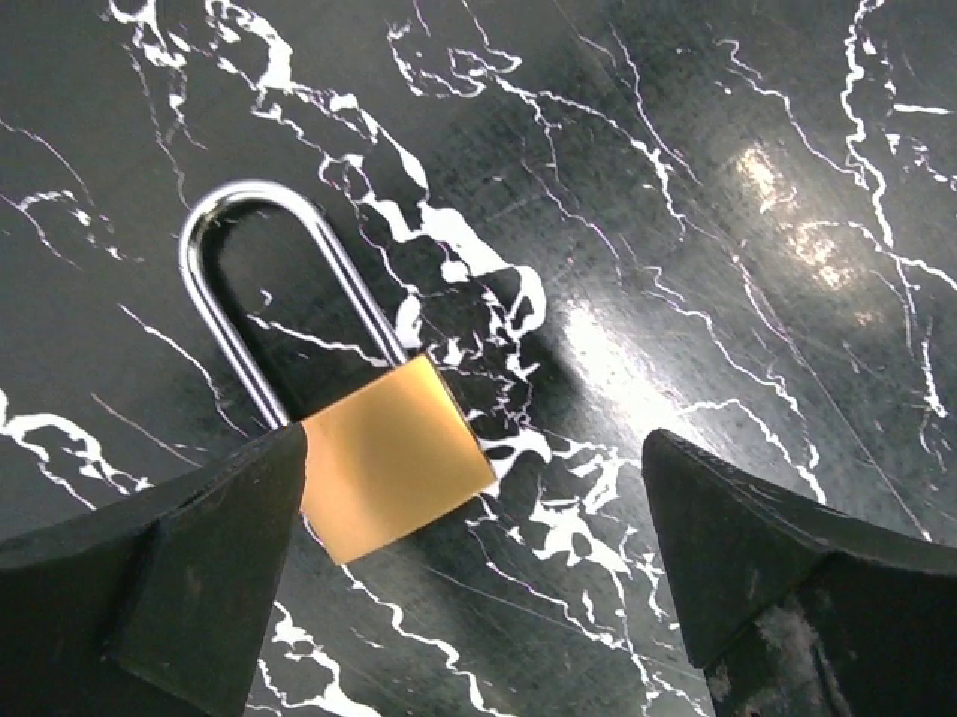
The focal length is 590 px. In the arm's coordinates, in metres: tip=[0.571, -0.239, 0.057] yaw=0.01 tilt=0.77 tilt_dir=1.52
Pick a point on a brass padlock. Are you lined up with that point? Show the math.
Brass padlock: pixel (397, 456)
Spot straight below the gripper: (469, 420)
Offset right in the picture ≈ -0.021 m
Offset up in the picture ≈ -0.010 m
Picture right, in the arm's axes = (cos(yaw), sin(yaw)) = (cos(0.01), sin(0.01)) = (1.000, 0.010)
Picture up, in the arm's axes = (-sin(yaw), cos(yaw)) = (-0.010, 1.000)
Move = offset right × picture right + offset up × picture up = -0.021 × (1.000, 0.010) + (-0.010) × (-0.010, 1.000) = (-0.021, -0.010) m
New position = tip + move = (0.571, -0.239) + (-0.021, -0.010) = (0.550, -0.249) m
Length of the move = √((-0.021)² + (-0.010)²) = 0.023 m
Lined up (within 0.02 m)? 0.023 ≥ 0.02, so no
